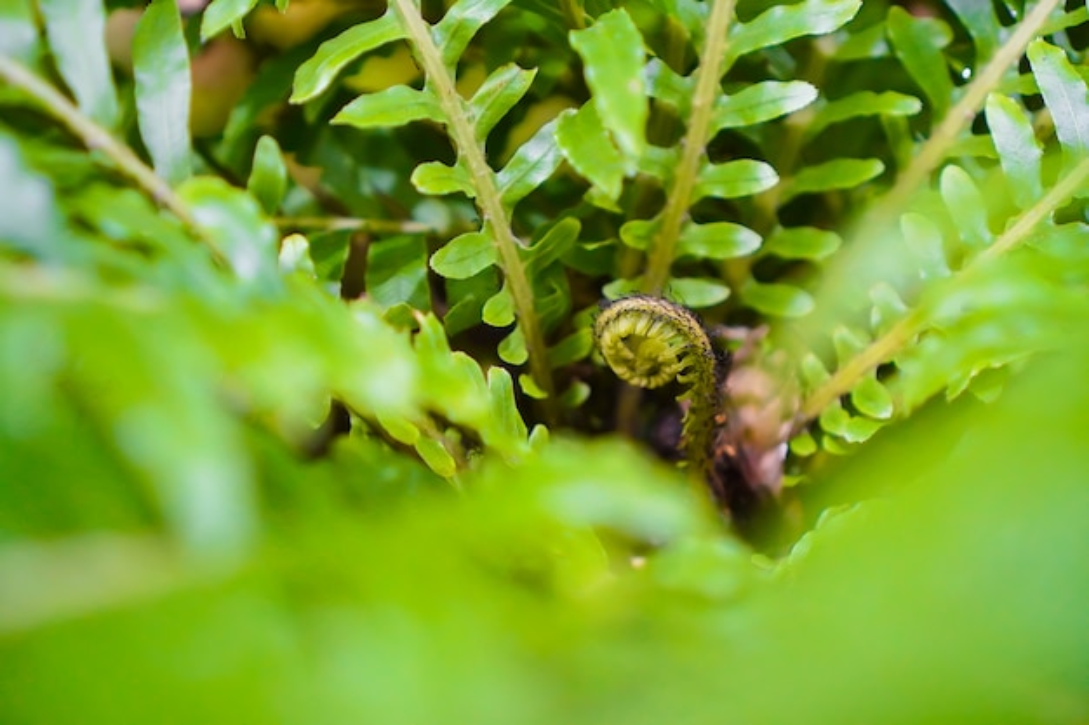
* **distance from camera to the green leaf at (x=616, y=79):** 38.6cm
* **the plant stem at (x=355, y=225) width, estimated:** 0.4cm
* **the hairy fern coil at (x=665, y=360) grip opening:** 2.5cm
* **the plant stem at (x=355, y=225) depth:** 52.6cm
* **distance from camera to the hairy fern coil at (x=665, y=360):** 46.3cm
